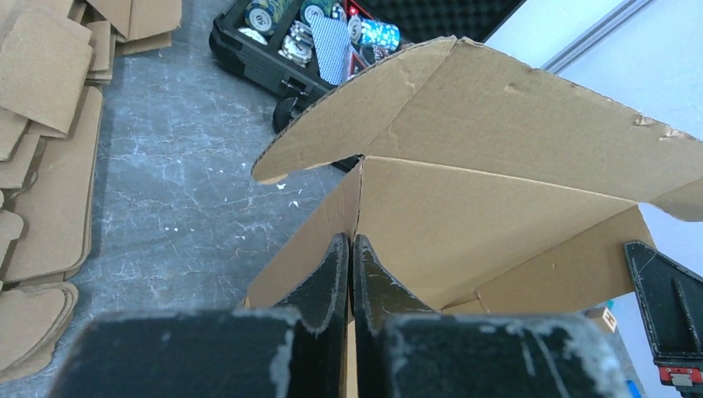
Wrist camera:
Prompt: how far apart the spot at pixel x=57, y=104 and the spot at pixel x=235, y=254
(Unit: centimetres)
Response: 18 cm

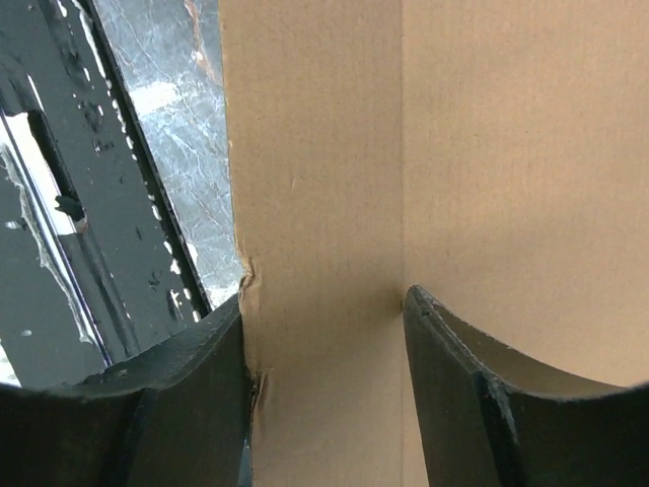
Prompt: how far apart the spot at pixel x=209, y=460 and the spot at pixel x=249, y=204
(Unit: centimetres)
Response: 6 cm

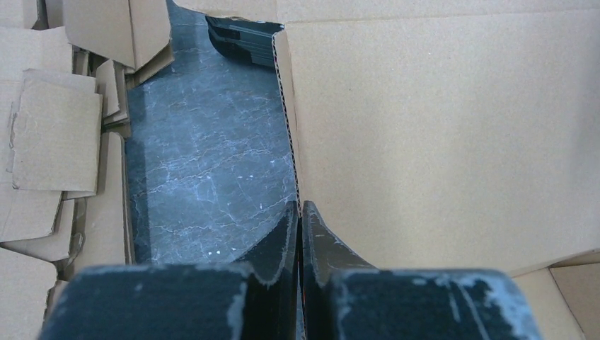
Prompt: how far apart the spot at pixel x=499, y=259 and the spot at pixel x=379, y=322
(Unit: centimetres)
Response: 24 cm

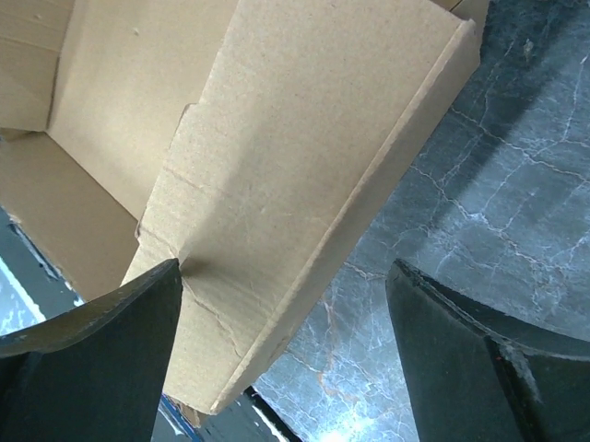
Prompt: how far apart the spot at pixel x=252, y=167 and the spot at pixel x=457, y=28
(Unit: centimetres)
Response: 7 cm

